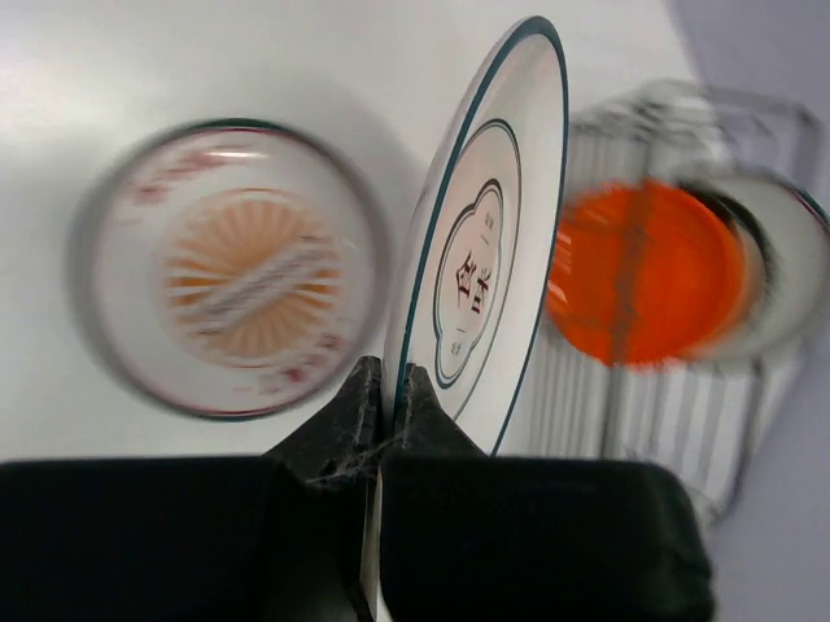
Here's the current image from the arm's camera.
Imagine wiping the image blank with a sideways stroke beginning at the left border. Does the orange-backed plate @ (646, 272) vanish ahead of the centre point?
no
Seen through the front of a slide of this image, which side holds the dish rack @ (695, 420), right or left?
right
